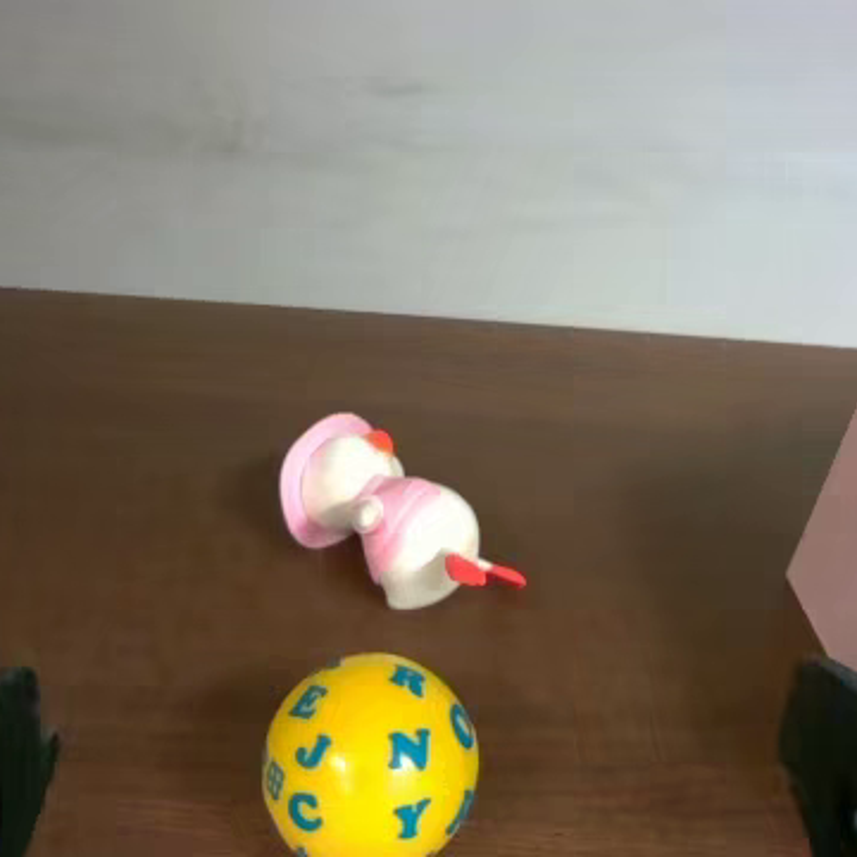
the pink toy located at (351,491) distance from fingertips: 257 millimetres
the yellow ball located at (370,753) L/R of the jaws: left
the yellow ball located at (370,753) along-axis offset from the fingertips: 88 millimetres
